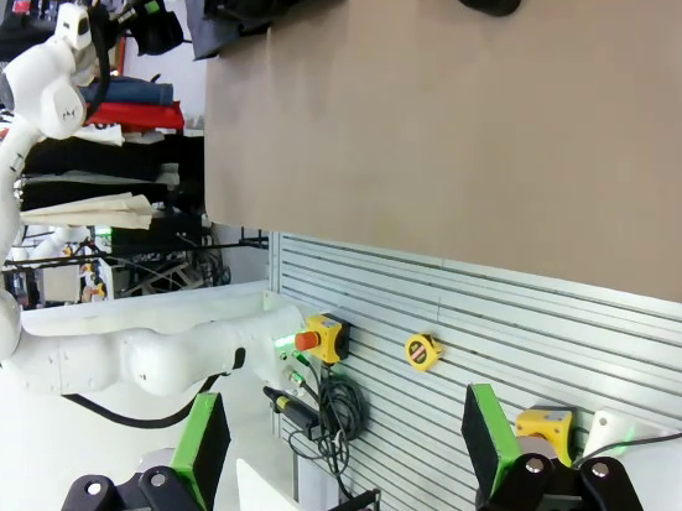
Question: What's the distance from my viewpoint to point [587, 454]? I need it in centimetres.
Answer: 50.1 cm

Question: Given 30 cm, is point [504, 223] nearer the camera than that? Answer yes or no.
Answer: No

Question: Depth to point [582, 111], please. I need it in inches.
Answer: 15.1 in

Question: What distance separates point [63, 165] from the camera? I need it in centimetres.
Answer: 153.4 cm

